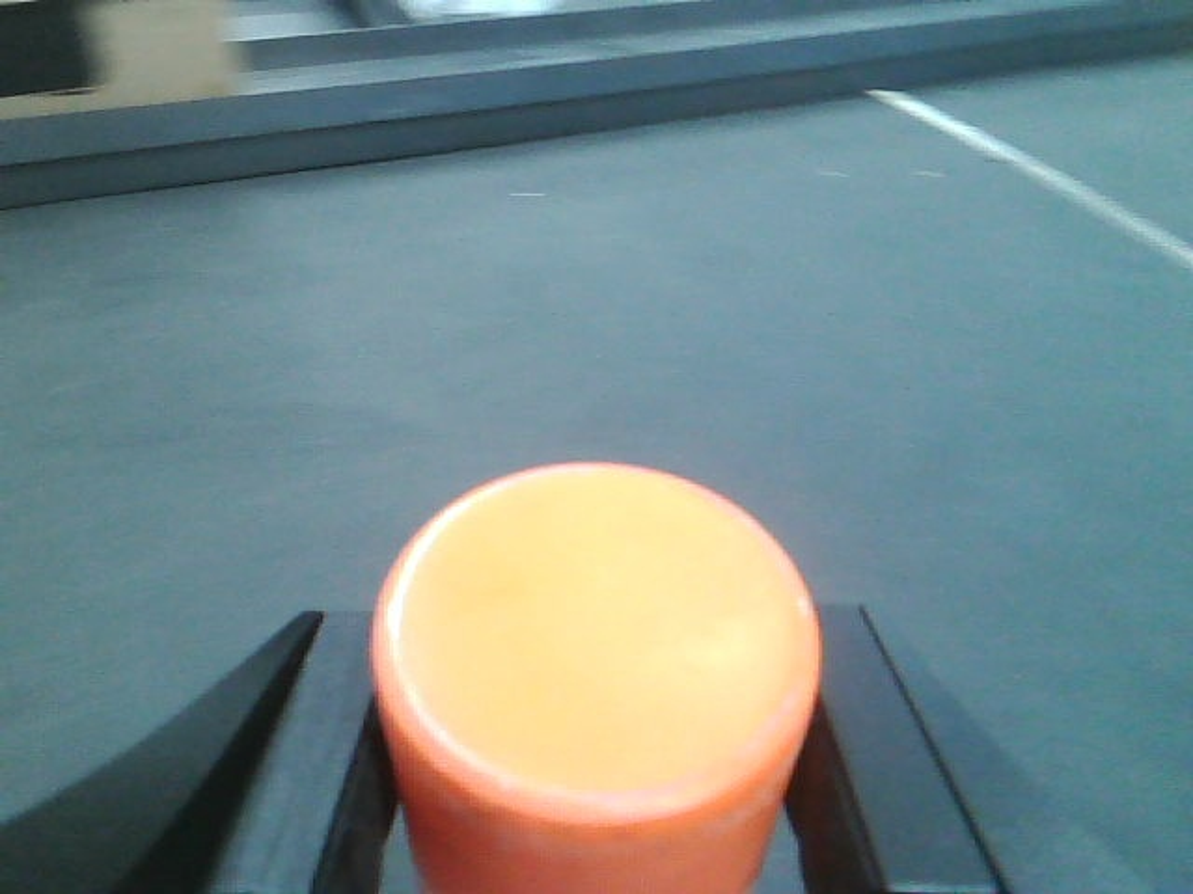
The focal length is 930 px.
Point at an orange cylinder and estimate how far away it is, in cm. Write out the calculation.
Pixel: (599, 634)
Opposite edges: (377, 678), (817, 678)
Size in pixels = 817 - 377 = 440 px
True size ≈ 4.5 cm
Distance = focal length · true size / size in pixels = 930 · 4.5 / 440 = 9.5 cm
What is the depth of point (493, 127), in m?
0.899
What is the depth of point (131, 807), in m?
0.078
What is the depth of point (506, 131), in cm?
90.3
